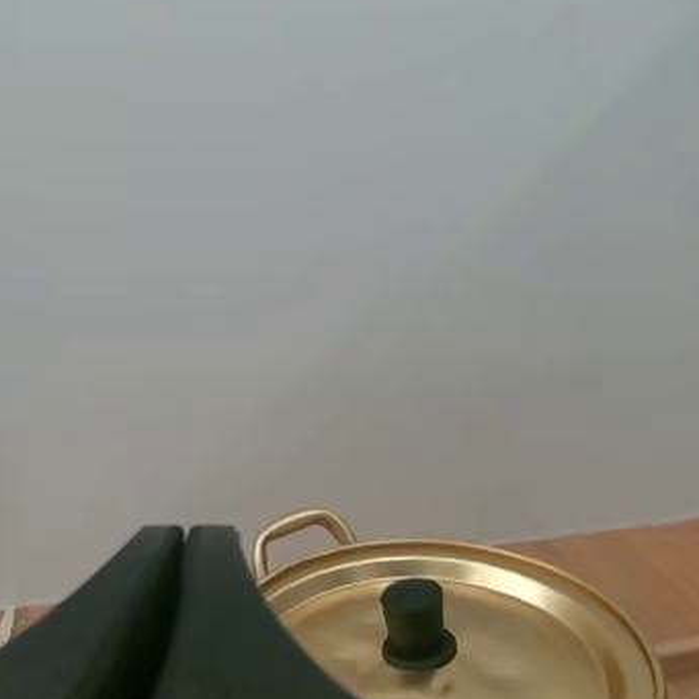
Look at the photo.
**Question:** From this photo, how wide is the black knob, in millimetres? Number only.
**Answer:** 21

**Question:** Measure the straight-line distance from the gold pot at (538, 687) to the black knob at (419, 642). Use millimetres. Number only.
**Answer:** 43

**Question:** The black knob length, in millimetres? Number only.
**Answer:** 32

